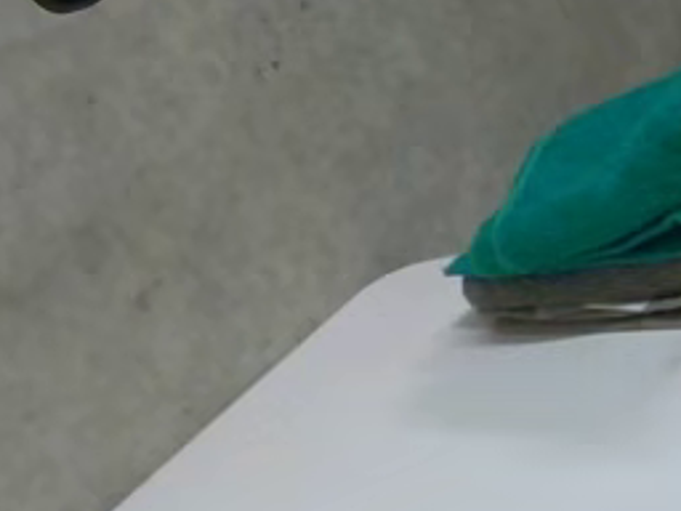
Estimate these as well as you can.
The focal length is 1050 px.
From where the picture was taken, the spot at pixel <182, 286> is about 81.3 cm away.
Measured from the camera, the farther of the spot at pixel <123, 421> and the spot at pixel <392, 145> is the spot at pixel <392, 145>.
The spot at pixel <410, 270> and the spot at pixel <123, 421> are 29.1 cm apart.
The spot at pixel <405, 264> appears at a camera distance of 99.9 cm.
The camera sees the spot at pixel <410, 270> at a depth of 92.7 cm.
By my estimate, the spot at pixel <626, 264> is 57.8 cm from the camera.
The spot at pixel <283, 379> and the spot at pixel <405, 264> sit about 22.9 cm from each other.
Relative to the camera, the spot at pixel <283, 379> sits at a depth of 81.4 cm.
